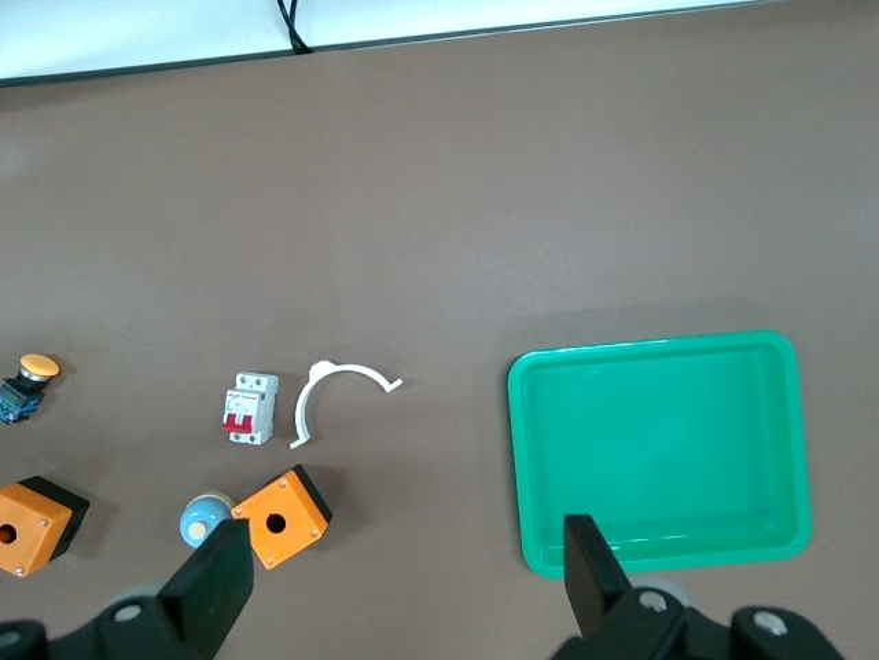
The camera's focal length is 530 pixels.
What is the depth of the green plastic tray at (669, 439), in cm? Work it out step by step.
True span ≈ 33.0 cm
Edge pixels: (516, 467), (802, 441)
Span in pixels = sqrt((802 - 516)^2 + (467 - 441)^2) = 287 px
Distance from the camera = focal length * true span / span in pixels = 530 * 33.0 / 287 = 60.9 cm
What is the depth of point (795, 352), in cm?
62.4
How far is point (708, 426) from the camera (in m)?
0.624
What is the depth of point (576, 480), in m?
0.627
